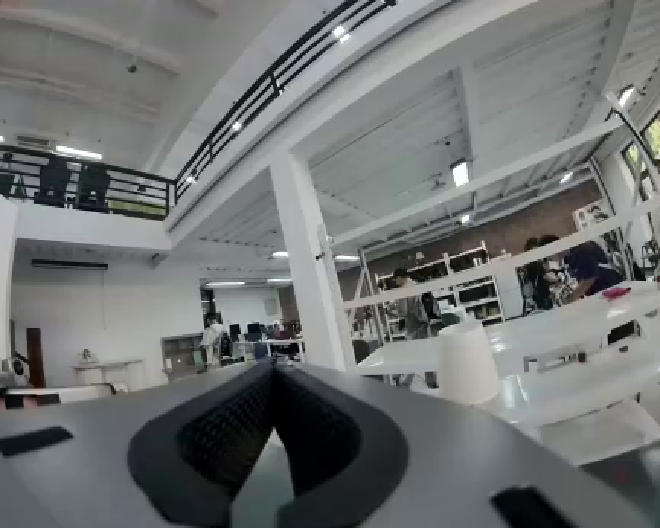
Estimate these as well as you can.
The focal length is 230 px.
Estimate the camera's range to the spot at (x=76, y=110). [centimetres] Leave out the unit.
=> 247
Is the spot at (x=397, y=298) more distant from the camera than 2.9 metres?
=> no
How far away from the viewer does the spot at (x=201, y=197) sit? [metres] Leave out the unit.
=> 2.34
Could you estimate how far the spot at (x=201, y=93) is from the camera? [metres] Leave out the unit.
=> 2.93
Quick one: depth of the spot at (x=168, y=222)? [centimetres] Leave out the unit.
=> 274
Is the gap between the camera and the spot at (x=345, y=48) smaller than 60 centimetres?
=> no
